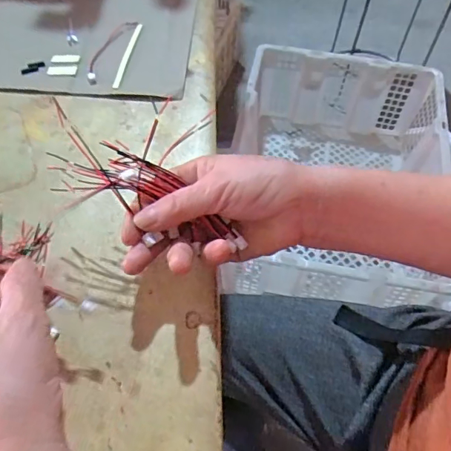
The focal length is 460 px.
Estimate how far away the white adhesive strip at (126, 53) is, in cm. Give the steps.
Edges: (140, 23), (114, 89)
Real span ≈ 7.0 cm
Span in the image = √((140 - 114)² + (89 - 23)²) = 71 px
Distance from the camera = focal length × real span / span in the image = 460 × 7.0 / 71 = 45.4 cm
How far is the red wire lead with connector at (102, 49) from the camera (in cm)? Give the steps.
Edges: (135, 21), (89, 83)
Real span ≈ 7.8 cm
Span in the image = √((135 - 89)² + (83 - 21)²) = 77 px
Distance from the camera = focal length × real span / span in the image = 460 × 7.8 / 77 = 46.6 cm
